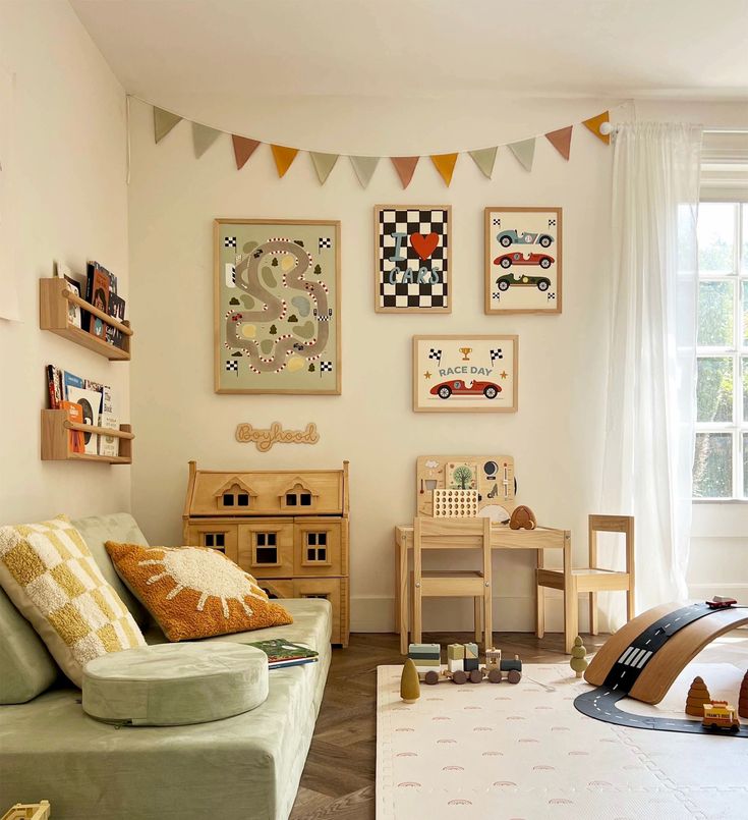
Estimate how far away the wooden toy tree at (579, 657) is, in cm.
324.4
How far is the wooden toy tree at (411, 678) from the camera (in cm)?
294.1
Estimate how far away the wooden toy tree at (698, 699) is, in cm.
275.8
